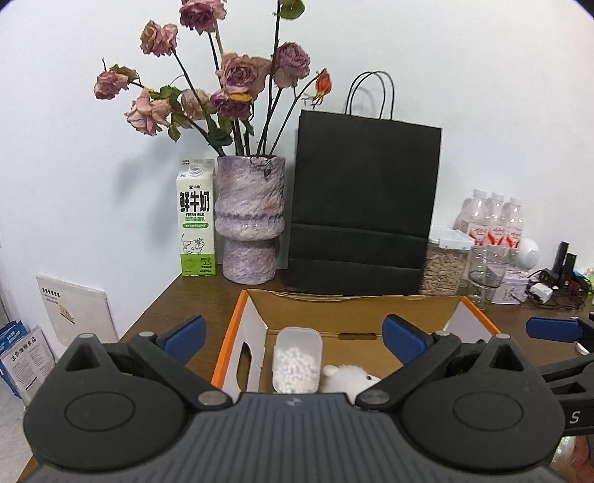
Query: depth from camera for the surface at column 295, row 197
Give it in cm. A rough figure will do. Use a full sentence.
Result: Looking through the camera, the surface at column 295, row 197 is about 47 cm away.
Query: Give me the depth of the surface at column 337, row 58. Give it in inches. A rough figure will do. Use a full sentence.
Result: The estimated depth of the surface at column 337, row 58 from the camera is 19 in.
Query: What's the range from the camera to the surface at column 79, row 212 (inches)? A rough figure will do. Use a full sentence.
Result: Measured from the camera, the surface at column 79, row 212 is 25 in away.
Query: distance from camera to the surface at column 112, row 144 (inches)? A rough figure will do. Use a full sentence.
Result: Seen from the camera, the surface at column 112, row 144 lies at a depth of 22 in.
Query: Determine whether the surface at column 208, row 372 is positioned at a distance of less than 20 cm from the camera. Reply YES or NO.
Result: NO
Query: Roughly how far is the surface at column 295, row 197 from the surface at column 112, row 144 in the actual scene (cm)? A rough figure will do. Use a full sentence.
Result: The segment joining the surface at column 295, row 197 and the surface at column 112, row 144 has a length of 52 cm.
